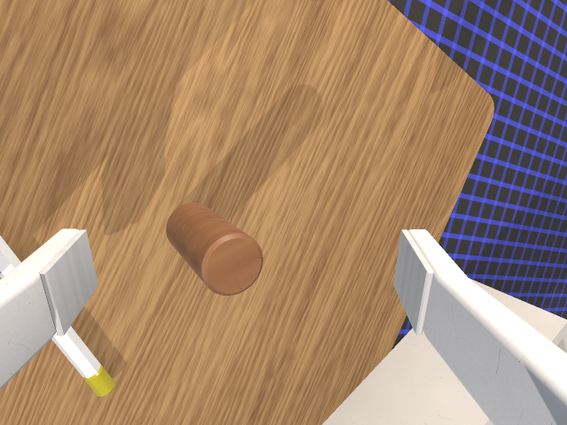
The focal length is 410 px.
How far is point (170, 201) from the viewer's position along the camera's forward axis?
0.164 m

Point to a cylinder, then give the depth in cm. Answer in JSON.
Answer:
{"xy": [214, 249], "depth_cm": 12.6}

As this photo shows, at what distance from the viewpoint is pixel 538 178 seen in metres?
0.291

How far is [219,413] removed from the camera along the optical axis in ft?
0.659

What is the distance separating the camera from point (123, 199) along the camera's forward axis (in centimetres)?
15.5

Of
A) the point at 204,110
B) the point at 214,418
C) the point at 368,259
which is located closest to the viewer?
the point at 204,110

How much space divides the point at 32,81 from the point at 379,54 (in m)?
0.148

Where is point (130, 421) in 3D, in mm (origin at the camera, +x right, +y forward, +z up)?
(-67, 178, -91)

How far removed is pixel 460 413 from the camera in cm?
20.7

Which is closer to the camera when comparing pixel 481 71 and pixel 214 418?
pixel 214 418

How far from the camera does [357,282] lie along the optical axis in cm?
22.6

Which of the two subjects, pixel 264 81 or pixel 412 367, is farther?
pixel 412 367

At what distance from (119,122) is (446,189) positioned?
18.6 centimetres

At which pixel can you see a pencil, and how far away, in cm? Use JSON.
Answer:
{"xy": [69, 341], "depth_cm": 15.1}

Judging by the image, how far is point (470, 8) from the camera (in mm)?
221

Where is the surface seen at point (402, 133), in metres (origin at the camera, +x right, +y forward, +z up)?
(0.063, 0.216, 0.042)

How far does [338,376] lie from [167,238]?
13.6 cm

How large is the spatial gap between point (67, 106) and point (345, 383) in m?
0.203

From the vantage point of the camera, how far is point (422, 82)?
21.5 cm
